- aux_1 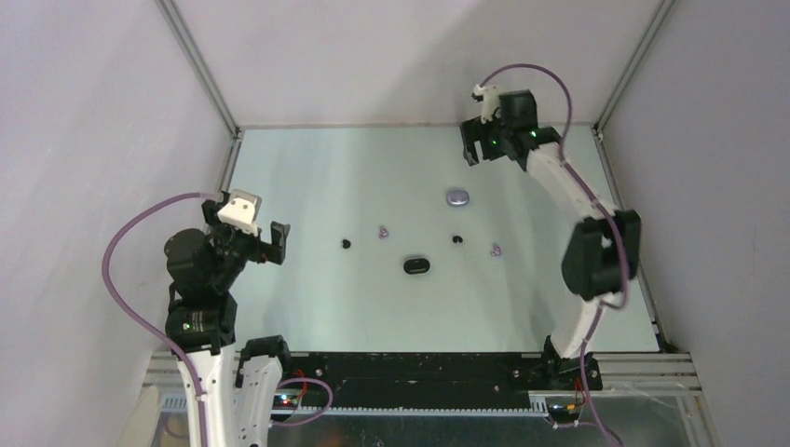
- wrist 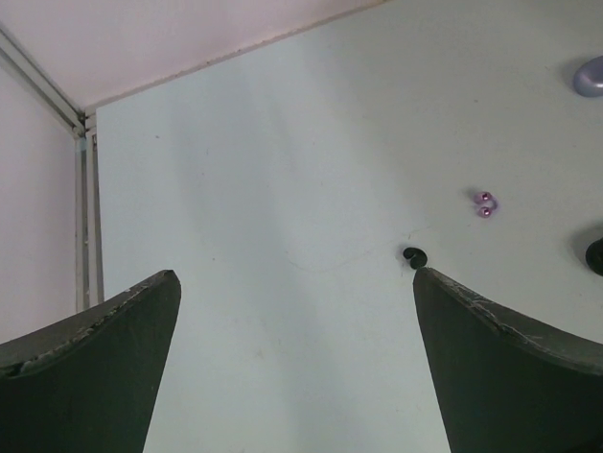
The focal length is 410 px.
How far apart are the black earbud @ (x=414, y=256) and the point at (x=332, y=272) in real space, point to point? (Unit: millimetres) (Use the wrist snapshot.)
~91mm
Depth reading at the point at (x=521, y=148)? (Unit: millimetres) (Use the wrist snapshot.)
~489mm
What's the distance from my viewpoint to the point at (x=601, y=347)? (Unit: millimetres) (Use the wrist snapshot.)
~78mm
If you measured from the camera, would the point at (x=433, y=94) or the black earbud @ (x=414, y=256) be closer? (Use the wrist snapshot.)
The black earbud @ (x=414, y=256)
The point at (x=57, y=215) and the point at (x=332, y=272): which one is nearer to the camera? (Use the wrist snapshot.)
The point at (x=332, y=272)
